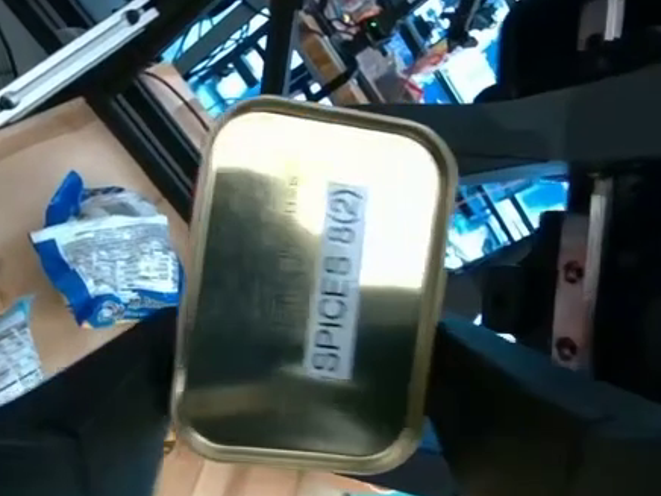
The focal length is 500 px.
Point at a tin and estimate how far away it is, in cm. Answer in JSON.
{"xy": [326, 184], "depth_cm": 9.0}
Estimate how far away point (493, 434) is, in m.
0.07
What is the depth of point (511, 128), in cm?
10.5
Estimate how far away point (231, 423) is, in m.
0.09
